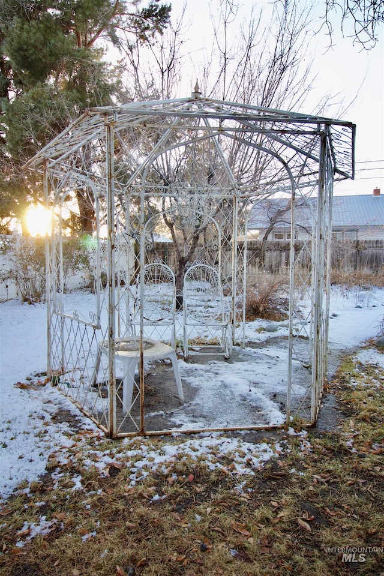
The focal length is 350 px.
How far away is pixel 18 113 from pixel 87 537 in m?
7.67

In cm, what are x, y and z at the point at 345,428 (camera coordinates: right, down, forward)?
(126, 116, 291)

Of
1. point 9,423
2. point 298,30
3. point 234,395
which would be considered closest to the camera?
point 9,423

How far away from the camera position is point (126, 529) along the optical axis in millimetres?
1820

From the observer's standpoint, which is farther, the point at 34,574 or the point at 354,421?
the point at 354,421

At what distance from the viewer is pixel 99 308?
10.3ft

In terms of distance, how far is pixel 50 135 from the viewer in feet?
24.1

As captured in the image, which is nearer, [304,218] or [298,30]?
[298,30]

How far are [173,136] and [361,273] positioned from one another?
8.10 meters

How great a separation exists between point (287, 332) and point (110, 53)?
23.4 feet

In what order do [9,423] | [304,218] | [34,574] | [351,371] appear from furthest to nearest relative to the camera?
[304,218] → [351,371] → [9,423] → [34,574]

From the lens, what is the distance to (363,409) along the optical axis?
325 cm

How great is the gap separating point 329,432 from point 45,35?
9.01 meters

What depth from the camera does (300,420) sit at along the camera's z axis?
299 centimetres

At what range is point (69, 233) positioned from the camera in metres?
10.0

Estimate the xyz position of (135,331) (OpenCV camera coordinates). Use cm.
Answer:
(-88, 69, 558)

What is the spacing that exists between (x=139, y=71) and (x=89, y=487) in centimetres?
755

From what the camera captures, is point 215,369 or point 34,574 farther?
point 215,369

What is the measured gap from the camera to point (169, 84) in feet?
23.2

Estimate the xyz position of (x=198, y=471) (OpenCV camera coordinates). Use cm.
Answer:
(4, 120, 230)

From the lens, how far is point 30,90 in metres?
7.03

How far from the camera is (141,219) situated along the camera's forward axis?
263 centimetres

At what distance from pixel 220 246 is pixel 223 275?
5.42 ft
